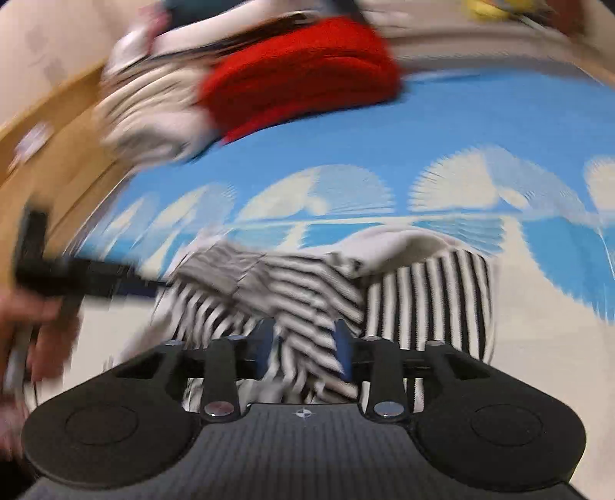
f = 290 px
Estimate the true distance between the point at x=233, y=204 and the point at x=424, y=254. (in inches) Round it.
16 in.
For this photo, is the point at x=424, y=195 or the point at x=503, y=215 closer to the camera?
The point at x=503, y=215.
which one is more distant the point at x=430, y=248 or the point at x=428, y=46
The point at x=428, y=46.
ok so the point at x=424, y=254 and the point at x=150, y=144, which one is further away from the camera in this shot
The point at x=150, y=144.
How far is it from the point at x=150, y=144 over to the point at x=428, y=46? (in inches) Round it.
45 in.
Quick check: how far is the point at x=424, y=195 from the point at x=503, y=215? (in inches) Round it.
5 in.
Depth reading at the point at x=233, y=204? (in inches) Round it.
22 in.
